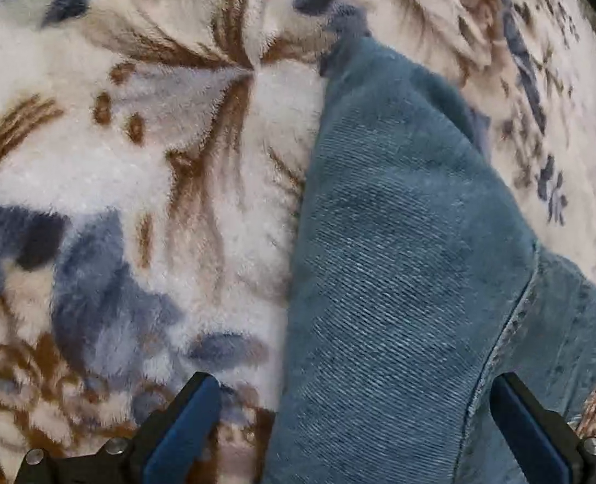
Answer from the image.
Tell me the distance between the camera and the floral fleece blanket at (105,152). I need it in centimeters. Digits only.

8.9

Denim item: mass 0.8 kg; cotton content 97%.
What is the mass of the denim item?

The denim item's mass is given as 0.8 kg.

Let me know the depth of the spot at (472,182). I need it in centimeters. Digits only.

9.9

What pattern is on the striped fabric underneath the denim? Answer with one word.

Floral

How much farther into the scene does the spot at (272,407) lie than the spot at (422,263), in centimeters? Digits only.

2.4

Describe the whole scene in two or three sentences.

A folded piece of faded blue denim with a visible seam lies on a plush fabric. The fabric is cream with brown and grey-blue flowers and leaves. Two dark gripper fingers with blue inner pads reach in from the bottom edge.

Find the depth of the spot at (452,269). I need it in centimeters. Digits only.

9.2

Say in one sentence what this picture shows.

A piece of blue denim lies on a soft, flower-patterned fabric, with two gripper fingers at the bottom of the view.

